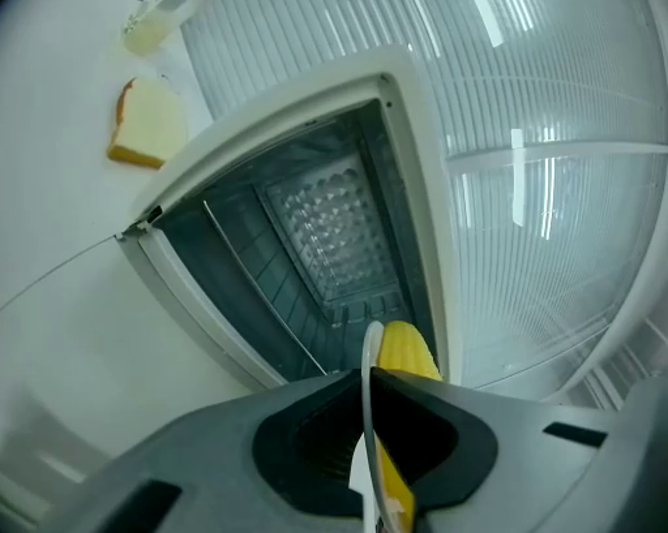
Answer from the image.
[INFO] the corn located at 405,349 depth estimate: 4.8 inches
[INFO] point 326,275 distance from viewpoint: 17.5 inches
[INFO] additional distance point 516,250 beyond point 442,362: 7.5 inches
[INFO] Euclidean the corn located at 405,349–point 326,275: 13.1 inches
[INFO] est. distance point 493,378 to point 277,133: 49.4 inches
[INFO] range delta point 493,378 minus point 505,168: 17.2 inches
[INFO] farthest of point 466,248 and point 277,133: point 466,248
